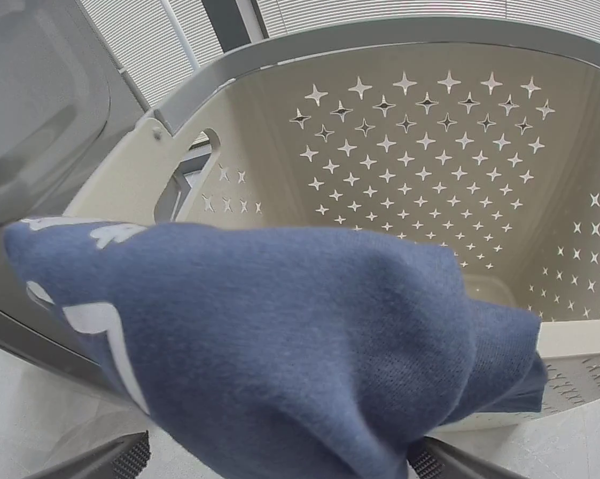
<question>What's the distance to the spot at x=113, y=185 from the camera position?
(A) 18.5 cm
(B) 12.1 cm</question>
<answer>B</answer>
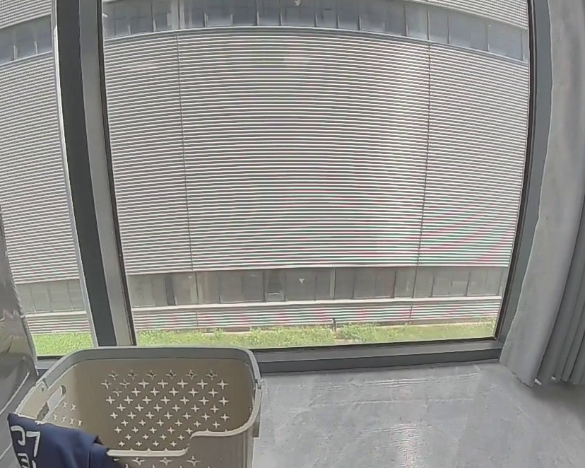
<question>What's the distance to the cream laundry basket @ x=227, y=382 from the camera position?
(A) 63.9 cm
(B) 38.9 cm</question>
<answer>A</answer>
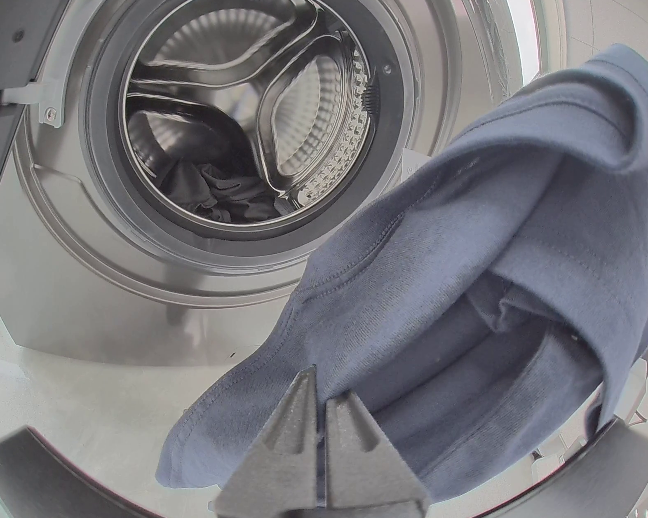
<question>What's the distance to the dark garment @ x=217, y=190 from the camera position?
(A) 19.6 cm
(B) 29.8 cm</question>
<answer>B</answer>
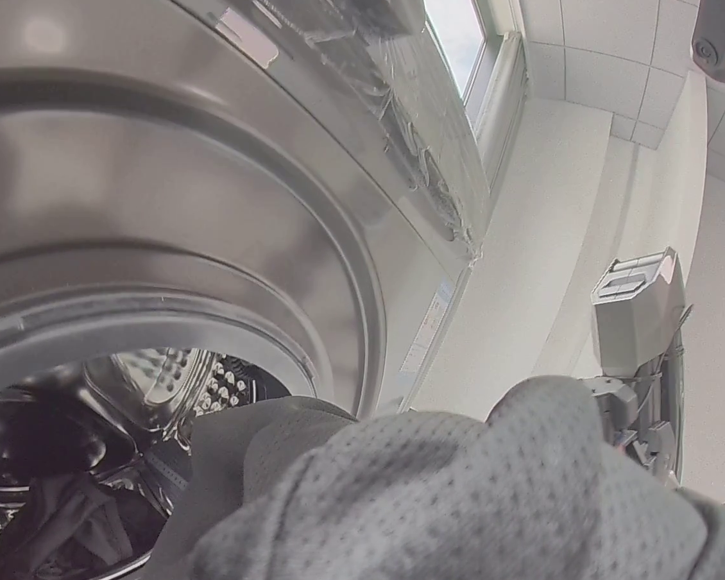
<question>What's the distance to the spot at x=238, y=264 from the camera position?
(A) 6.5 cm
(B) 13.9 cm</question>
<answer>B</answer>
